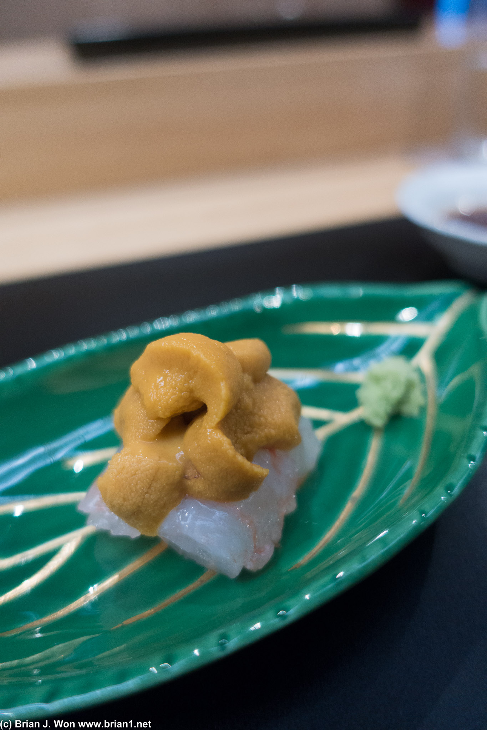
i need the depth for the green wasabi
(in cm) -> 19.2 centimeters
i need the depth for the sushi piece @ (204, 453)
(in cm) -> 15.8 centimeters
i need the depth for the translucent white shrimp
(in cm) -> 16.3 centimeters
i need the depth for the surface at (427, 602)
(in cm) -> 15.9 centimeters
i need the depth for the surface at (66, 467)
(in cm) -> 19.1 centimeters
